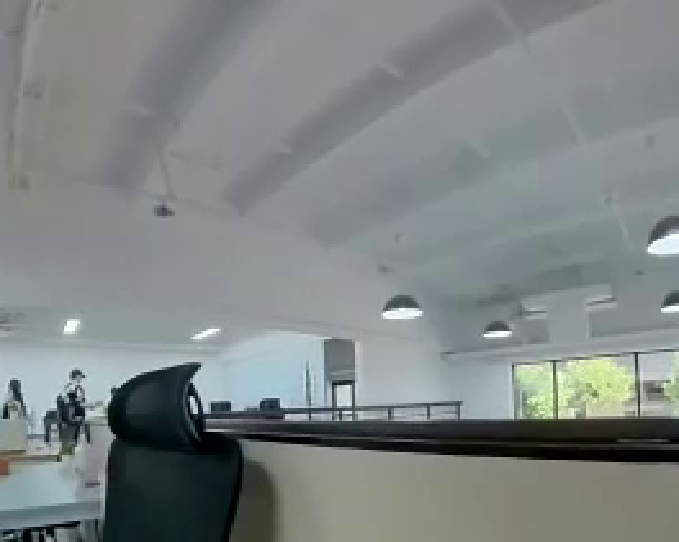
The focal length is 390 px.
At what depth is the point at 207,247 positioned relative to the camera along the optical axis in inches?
184.85

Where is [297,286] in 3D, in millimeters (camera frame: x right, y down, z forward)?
(-562, 193, 5211)

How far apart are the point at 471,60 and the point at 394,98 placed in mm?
711

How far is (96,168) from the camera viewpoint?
3.606m

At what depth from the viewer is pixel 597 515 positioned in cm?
27.3

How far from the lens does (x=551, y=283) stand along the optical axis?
18.240 ft

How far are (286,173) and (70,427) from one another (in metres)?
3.192

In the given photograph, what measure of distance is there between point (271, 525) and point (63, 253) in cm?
430.8

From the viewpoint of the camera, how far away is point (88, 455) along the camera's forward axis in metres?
1.278

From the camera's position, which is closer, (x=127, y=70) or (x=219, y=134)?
(x=127, y=70)

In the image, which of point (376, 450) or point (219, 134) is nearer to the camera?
point (376, 450)

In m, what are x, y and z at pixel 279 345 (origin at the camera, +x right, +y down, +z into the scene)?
(-0.841, 1.009, 5.283)

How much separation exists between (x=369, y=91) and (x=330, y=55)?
0.490 meters

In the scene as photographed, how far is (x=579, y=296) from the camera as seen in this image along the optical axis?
5318mm

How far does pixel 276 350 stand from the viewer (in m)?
5.253

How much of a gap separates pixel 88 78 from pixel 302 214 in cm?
276.5

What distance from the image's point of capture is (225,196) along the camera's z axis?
14.676 feet

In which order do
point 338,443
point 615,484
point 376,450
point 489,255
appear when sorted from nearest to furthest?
point 615,484
point 376,450
point 338,443
point 489,255

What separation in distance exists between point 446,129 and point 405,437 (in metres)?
3.672

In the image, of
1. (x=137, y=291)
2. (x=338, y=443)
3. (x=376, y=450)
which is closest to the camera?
(x=376, y=450)

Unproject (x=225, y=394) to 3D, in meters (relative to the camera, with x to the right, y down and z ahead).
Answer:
(-1.530, 1.579, 4.816)

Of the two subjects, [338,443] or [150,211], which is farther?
[150,211]

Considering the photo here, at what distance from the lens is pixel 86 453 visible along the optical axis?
50.57 inches
